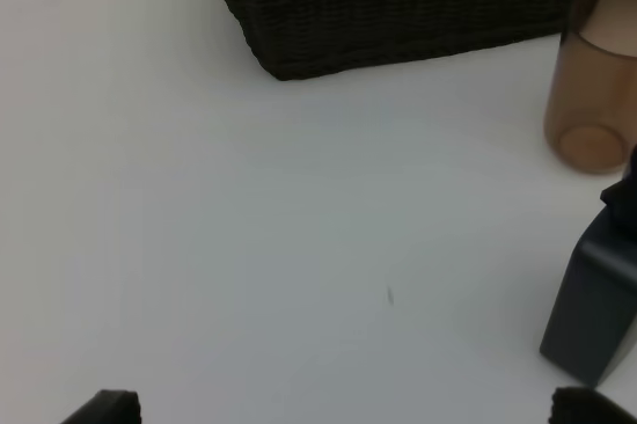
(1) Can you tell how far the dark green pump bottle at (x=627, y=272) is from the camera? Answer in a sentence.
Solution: In camera coordinates, the dark green pump bottle at (x=627, y=272) has a depth of 27.8 cm.
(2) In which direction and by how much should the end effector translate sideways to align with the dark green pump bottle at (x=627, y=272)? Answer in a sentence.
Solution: Relative to the jaws, the side-to-side position of the dark green pump bottle at (x=627, y=272) is 11.5 cm right.
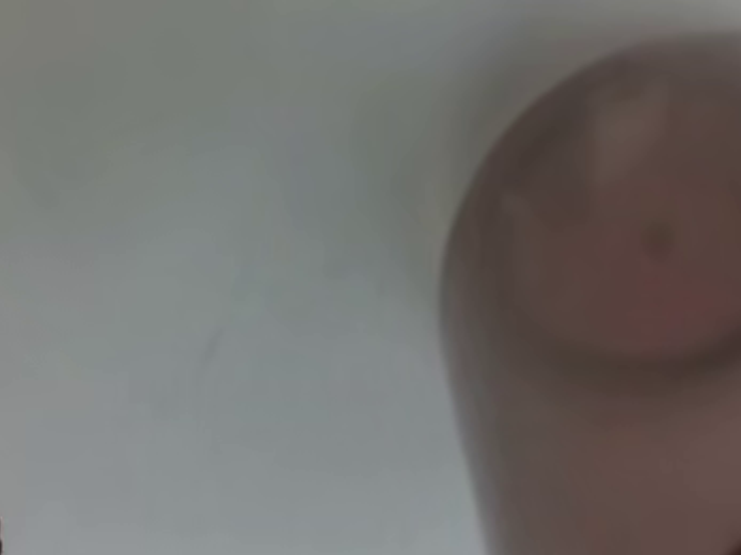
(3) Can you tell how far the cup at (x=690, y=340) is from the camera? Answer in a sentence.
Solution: In camera coordinates, the cup at (x=690, y=340) has a depth of 17.5 cm.
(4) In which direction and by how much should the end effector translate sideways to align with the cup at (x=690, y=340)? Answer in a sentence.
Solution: Relative to the jaws, the side-to-side position of the cup at (x=690, y=340) is 3.9 cm right.
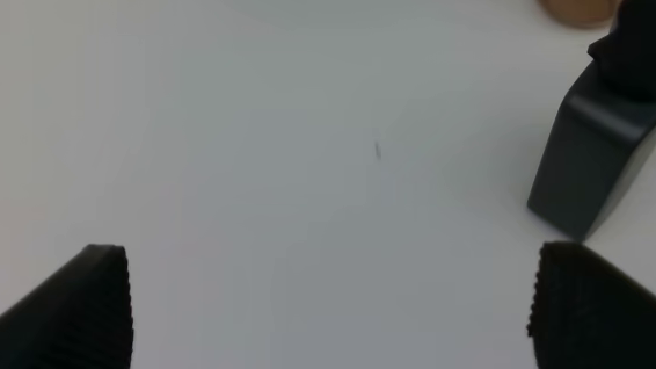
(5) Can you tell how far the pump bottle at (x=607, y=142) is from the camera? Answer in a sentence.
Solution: In camera coordinates, the pump bottle at (x=607, y=142) has a depth of 28.2 cm.
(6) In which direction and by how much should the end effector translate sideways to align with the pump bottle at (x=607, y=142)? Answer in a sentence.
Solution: Relative to the jaws, the side-to-side position of the pump bottle at (x=607, y=142) is 11.5 cm right.
